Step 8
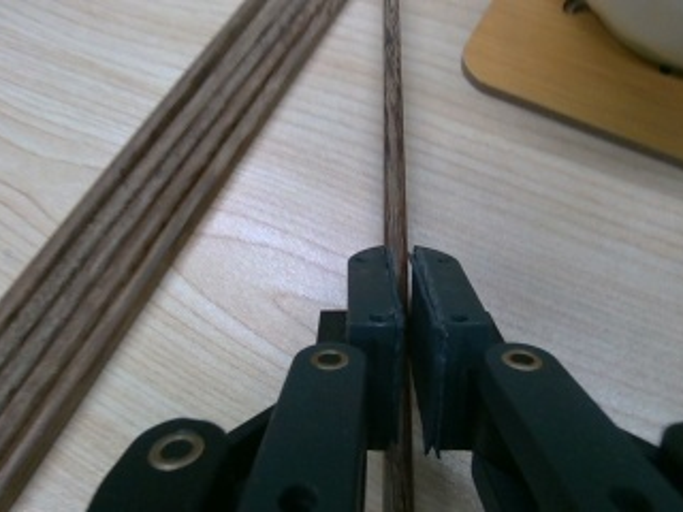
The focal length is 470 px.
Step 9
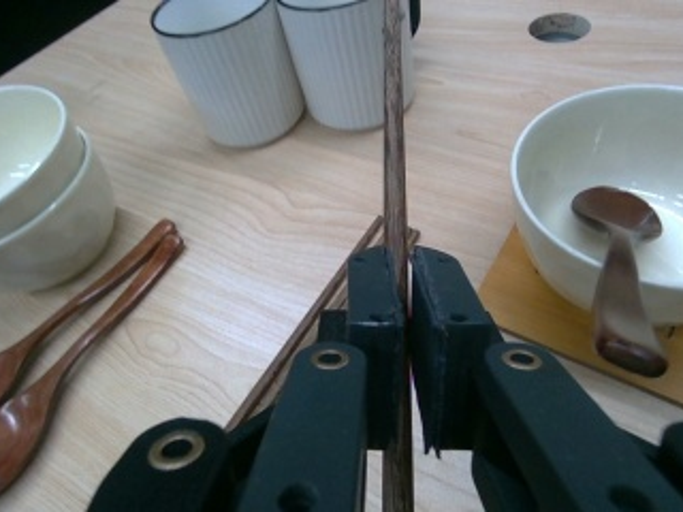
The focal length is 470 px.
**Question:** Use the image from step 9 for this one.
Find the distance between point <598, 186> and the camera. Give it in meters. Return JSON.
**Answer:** {"value_m": 0.246}

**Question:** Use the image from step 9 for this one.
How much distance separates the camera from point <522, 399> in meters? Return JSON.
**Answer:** {"value_m": 0.060}

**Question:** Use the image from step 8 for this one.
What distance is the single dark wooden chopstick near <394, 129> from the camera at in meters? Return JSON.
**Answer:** {"value_m": 0.138}

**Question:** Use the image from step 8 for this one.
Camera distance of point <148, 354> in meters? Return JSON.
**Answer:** {"value_m": 0.123}

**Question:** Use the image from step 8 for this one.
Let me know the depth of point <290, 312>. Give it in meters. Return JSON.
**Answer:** {"value_m": 0.123}

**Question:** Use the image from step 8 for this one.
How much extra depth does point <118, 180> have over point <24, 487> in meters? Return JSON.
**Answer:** {"value_m": 0.025}

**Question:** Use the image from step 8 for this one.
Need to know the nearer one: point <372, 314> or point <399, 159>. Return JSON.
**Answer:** {"value": "point <372, 314>"}

